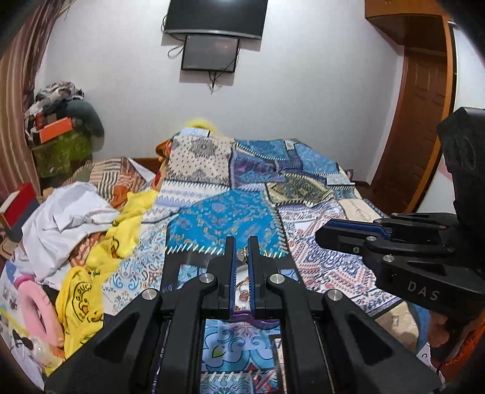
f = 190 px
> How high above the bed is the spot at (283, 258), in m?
Roughly 0.000 m.
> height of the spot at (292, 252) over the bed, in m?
Roughly 0.000 m.
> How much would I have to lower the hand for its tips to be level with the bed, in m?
Roughly 0.139 m.
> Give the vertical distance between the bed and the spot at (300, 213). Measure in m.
Roughly 0.017 m.
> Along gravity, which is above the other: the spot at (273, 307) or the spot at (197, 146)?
The spot at (273, 307).
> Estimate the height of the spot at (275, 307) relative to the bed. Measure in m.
Roughly 0.167 m.
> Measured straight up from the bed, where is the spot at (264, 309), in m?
Roughly 0.165 m.
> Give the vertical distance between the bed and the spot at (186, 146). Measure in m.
Roughly 0.025 m.
